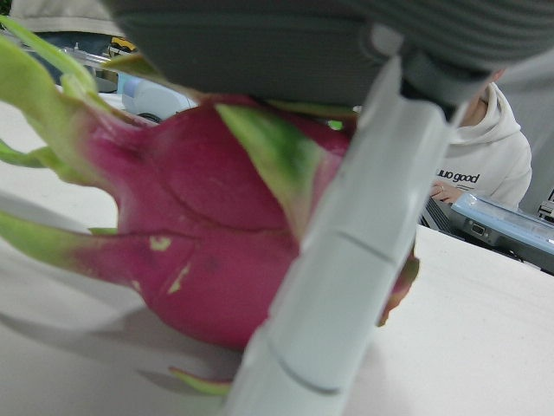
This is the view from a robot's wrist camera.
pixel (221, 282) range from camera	123 millimeters.
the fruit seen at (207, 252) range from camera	122 millimeters.
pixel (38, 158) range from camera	156 millimeters.
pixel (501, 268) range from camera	379 millimeters.
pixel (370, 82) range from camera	88 millimeters.
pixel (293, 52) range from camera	80 millimeters.
